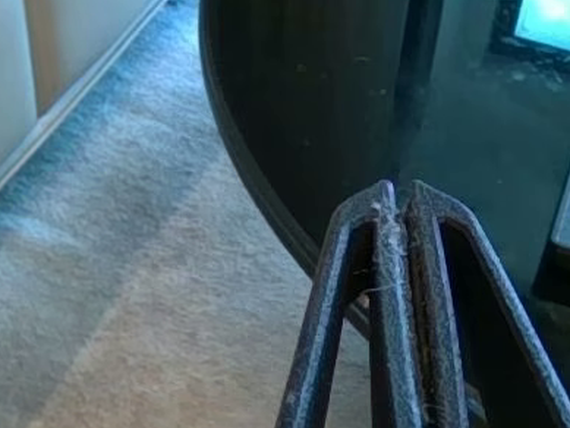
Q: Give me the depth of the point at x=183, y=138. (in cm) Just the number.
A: 128.0
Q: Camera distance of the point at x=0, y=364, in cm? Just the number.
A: 100.7
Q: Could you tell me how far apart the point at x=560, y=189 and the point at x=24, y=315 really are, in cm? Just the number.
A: 68.4
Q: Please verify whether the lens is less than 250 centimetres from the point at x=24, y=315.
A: Yes.
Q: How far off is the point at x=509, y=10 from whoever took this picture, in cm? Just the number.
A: 69.4
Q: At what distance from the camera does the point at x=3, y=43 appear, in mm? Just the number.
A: 949
